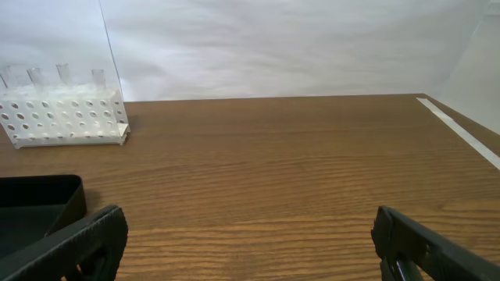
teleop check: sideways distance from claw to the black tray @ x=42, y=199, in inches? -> 10.6 inches left
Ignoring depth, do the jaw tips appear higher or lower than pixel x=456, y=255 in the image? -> higher
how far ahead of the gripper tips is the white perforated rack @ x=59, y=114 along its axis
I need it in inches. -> 11.1 inches
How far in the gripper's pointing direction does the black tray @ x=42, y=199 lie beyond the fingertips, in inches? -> 5.5 inches
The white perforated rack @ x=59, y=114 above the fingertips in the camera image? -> yes
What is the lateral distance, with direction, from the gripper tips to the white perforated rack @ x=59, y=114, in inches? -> 13.0 inches left
